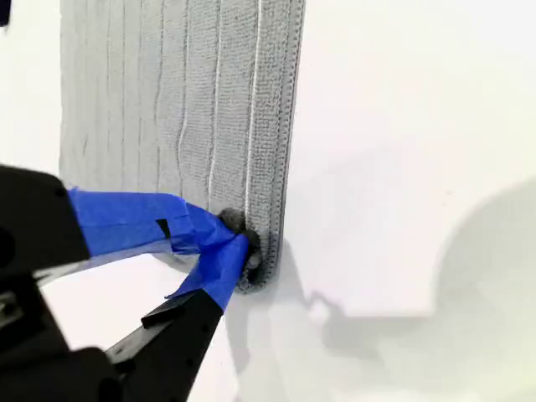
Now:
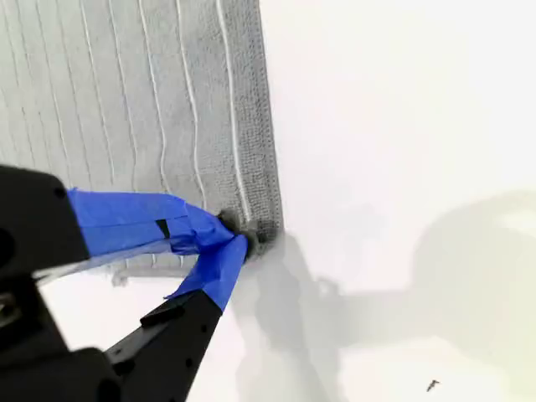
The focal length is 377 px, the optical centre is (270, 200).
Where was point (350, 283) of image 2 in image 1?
out of view
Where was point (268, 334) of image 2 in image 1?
out of view
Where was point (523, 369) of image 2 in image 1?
out of view
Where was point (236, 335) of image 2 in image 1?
out of view
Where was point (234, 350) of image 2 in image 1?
out of view
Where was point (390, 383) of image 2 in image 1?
out of view
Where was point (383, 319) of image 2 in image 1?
out of view
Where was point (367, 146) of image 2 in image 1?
out of view
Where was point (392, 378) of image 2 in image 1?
out of view
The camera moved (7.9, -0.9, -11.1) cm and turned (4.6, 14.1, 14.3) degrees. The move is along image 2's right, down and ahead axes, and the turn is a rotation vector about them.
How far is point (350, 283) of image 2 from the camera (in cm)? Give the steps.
In image 1: out of view, so can't triangulate
Depth by eye ≈ 14.7 cm
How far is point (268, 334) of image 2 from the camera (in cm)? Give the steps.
In image 1: out of view, so can't triangulate
Depth by eye ≈ 17.4 cm
